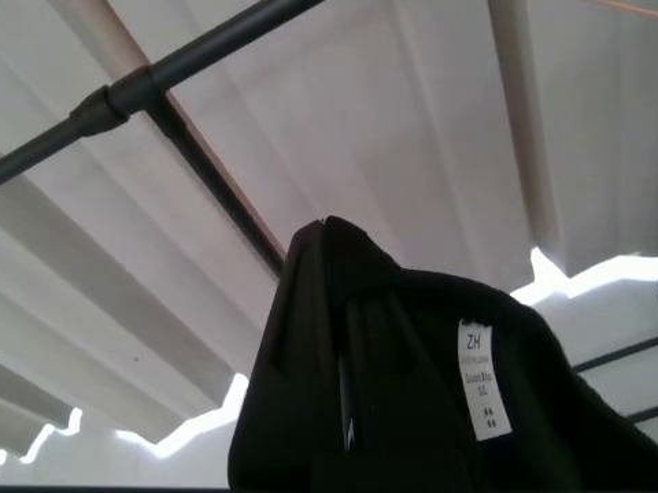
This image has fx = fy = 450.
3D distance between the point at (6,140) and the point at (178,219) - 34.7 cm.
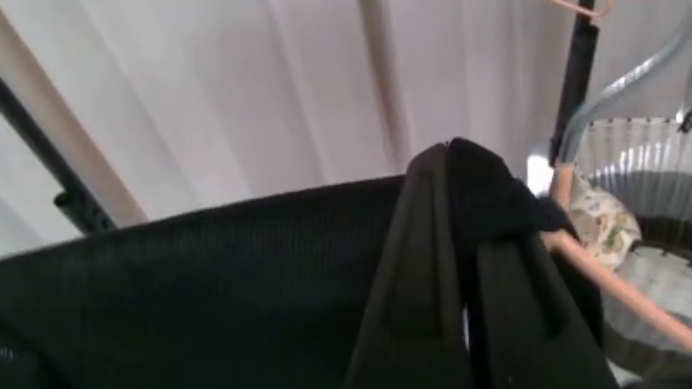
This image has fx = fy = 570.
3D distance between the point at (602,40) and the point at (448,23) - 37.7 cm.
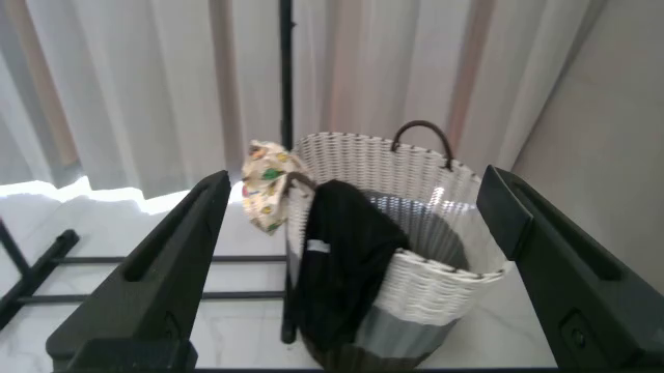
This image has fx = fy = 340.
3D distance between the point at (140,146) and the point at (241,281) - 53.8 cm.
